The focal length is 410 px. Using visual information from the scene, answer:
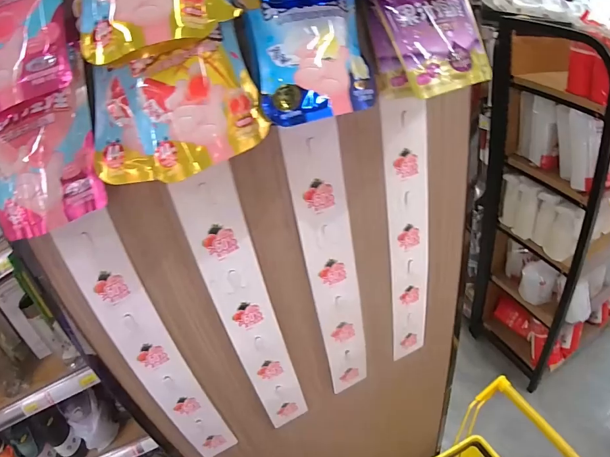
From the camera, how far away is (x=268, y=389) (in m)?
0.53

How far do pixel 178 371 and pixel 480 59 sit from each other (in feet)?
1.56

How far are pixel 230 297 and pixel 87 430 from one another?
90.7 cm

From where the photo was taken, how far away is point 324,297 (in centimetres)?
49.4

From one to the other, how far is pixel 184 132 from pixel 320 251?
0.743 feet

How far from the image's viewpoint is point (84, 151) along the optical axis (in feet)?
0.97

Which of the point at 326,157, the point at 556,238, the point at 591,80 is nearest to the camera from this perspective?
the point at 326,157

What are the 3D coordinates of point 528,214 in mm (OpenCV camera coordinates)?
(738, -70, 1210)

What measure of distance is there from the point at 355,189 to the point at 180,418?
0.37 meters

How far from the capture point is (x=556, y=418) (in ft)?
4.73

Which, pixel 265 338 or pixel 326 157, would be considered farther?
pixel 265 338

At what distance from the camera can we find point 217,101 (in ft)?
0.96

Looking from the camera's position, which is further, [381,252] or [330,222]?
[381,252]

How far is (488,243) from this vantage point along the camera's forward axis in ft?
4.79

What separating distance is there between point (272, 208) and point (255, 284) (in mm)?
89

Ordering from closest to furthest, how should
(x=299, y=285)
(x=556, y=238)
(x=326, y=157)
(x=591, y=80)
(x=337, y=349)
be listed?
(x=326, y=157)
(x=299, y=285)
(x=337, y=349)
(x=591, y=80)
(x=556, y=238)

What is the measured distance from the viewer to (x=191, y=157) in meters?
0.29

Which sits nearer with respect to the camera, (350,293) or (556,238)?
(350,293)

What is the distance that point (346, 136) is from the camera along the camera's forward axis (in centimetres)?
42.5

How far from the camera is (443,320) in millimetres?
635

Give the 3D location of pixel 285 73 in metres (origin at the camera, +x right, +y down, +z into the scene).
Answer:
(-0.019, -0.124, 0.306)

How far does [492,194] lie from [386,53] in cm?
110.3

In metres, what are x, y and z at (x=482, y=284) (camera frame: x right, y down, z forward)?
(0.734, 0.220, 1.551)
